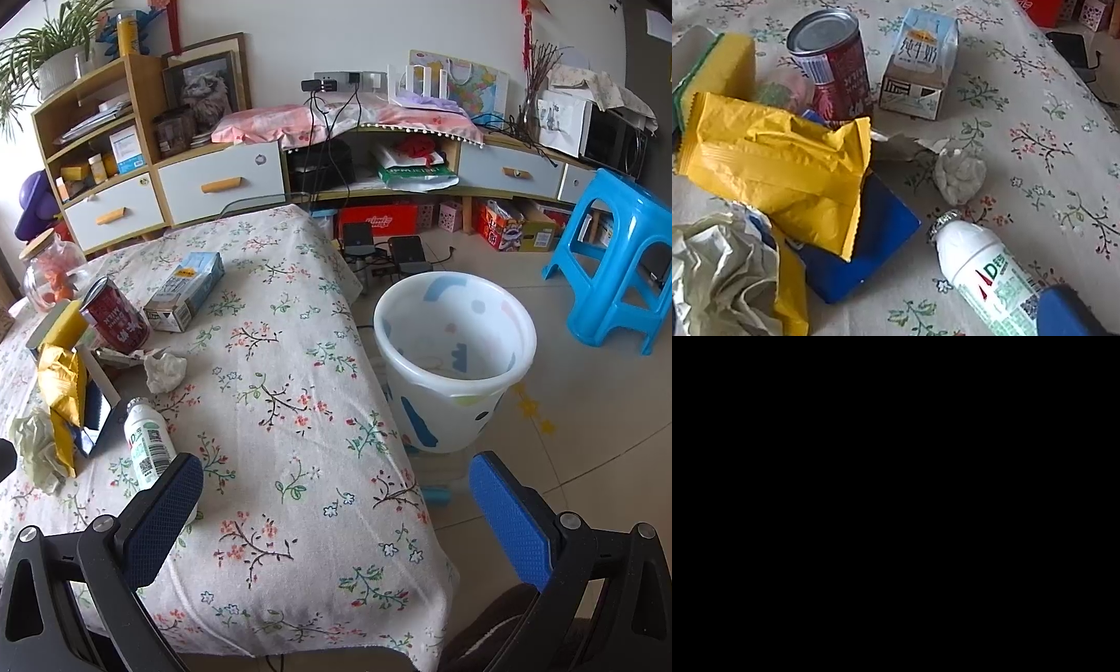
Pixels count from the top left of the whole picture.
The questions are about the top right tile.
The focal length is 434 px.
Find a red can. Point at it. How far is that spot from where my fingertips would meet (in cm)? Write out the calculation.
Where the fingertips would meet: pixel (853, 281), depth ~ 13.1 cm
Red can: pixel (832, 64), depth ~ 27.0 cm
Forward = object depth - fingertip depth = 27.0 - 13.1 = 13.9 cm
Right of the fingertips ~ -1.4 cm
Down from the fingertips ~ -10.1 cm
Straight-line distance = sqrt(forward**2 + right**2 + down**2) = sqrt(13.9**2 + (-1.4)**2 + (-10.1)**2) = 17.2 cm
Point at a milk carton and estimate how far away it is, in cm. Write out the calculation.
Position in the image: (922, 64)
Opposite edges: (891, 54), (951, 75)
Apparent size = sqrt((951 - 891)**2 + (75 - 54)**2) = 64 px
Actual size ~ 5.1 cm
Depth = focal length * actual size / apparent size = 434 * 5.1 / 64 = 34.6 cm
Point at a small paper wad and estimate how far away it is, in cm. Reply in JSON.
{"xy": [960, 178], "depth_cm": 27.9}
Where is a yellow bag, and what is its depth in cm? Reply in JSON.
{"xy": [779, 169], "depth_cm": 22.9}
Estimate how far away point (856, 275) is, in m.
0.232
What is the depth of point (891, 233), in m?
0.233
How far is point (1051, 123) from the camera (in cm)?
34.4
